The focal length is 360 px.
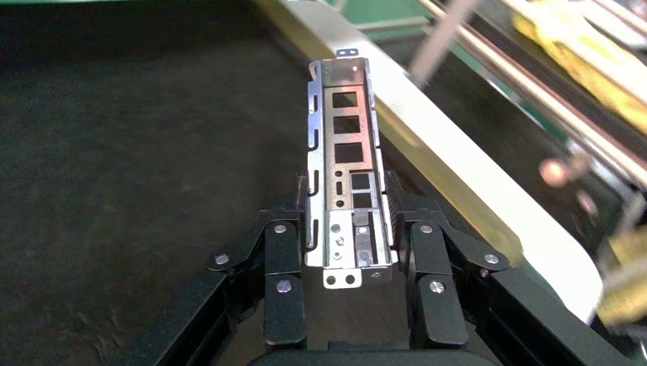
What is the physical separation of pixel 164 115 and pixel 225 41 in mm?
140

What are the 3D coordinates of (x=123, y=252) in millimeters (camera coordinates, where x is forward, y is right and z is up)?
(230, -128, -45)

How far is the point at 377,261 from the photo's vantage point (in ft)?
0.455

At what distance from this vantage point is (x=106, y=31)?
33.6 centimetres

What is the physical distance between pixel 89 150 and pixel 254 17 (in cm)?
27.7

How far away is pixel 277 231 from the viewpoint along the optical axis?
11.9 centimetres

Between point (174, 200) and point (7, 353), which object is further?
point (174, 200)

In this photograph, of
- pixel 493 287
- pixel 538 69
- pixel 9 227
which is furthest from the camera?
pixel 538 69

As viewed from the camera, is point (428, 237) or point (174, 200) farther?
point (174, 200)

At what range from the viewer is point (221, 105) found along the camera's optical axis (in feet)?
1.108

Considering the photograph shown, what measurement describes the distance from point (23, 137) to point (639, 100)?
951mm

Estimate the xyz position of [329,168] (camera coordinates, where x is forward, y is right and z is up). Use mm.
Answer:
(165, 3, 6)

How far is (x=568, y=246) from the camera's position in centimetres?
45.3

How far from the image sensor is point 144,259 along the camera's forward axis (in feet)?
0.764

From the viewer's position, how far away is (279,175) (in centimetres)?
31.9

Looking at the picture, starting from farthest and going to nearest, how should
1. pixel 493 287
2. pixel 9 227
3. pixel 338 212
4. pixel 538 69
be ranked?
pixel 538 69 → pixel 9 227 → pixel 338 212 → pixel 493 287

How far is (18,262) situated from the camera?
203 mm

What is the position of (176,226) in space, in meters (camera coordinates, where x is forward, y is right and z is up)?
(0.256, -0.104, -0.031)

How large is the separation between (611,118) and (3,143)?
96.5 cm

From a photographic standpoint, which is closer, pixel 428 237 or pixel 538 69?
pixel 428 237

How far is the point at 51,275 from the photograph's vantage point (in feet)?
0.675

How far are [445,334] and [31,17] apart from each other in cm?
39.9

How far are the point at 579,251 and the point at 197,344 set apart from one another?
0.516 meters
